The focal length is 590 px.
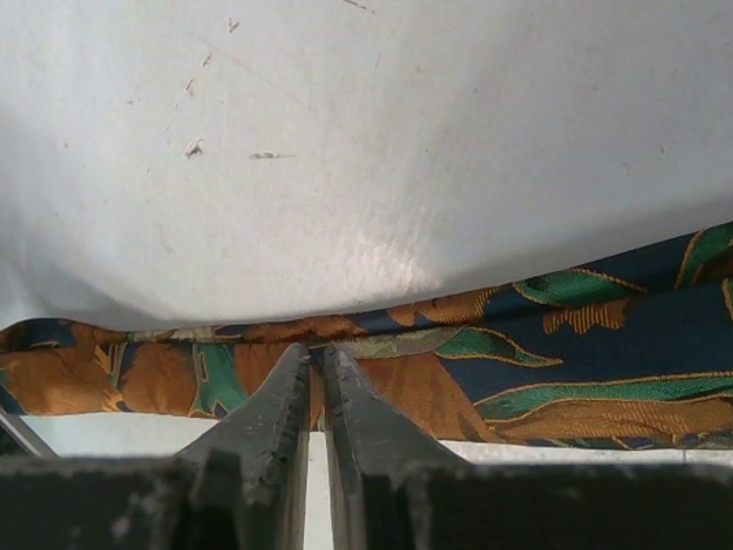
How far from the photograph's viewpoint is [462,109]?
14.6 centimetres

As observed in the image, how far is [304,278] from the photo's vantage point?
0.19m

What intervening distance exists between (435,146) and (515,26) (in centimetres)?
3.3

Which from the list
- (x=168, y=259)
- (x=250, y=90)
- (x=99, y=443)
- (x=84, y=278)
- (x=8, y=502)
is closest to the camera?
(x=8, y=502)

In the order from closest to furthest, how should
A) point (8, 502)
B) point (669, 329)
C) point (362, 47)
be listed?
1. point (8, 502)
2. point (669, 329)
3. point (362, 47)

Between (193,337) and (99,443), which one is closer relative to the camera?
(193,337)

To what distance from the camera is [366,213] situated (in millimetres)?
170

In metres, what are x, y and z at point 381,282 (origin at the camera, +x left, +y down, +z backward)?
(-0.004, 0.002, -0.176)

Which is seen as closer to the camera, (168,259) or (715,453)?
(715,453)

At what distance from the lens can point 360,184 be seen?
0.17m

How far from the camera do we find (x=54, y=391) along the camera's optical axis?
0.25 meters

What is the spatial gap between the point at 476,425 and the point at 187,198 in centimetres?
12.4

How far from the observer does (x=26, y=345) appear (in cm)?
26.1

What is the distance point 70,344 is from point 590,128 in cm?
22.9

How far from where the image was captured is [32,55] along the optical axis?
224 millimetres

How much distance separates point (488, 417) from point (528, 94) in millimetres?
82

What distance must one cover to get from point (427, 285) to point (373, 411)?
0.07 metres

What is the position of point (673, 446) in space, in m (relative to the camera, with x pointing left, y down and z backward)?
(-0.071, 0.040, -0.143)

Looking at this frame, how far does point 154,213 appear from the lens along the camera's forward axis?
0.22 m

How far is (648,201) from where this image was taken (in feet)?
0.43

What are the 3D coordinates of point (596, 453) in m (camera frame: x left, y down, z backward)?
(-0.059, 0.046, -0.157)

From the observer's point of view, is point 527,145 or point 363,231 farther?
point 363,231

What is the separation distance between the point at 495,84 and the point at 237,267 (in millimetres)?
108
